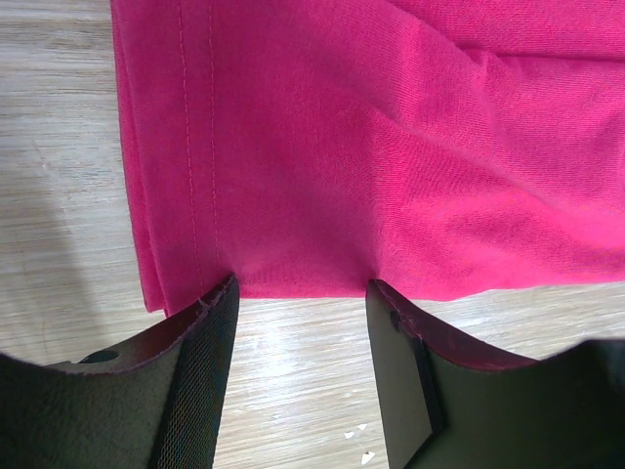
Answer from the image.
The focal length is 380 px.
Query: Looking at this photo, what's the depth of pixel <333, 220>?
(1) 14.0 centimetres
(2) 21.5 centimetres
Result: (1)
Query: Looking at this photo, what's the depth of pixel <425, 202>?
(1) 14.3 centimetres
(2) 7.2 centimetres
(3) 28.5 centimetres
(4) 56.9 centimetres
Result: (1)
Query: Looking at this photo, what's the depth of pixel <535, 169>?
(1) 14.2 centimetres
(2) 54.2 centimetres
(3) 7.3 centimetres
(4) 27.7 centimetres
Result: (1)
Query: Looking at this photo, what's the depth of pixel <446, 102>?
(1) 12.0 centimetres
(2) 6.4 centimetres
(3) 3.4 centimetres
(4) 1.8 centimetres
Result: (1)
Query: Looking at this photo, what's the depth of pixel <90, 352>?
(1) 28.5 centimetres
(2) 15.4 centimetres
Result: (2)
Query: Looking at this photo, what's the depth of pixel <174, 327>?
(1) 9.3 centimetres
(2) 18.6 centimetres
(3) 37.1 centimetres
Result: (1)
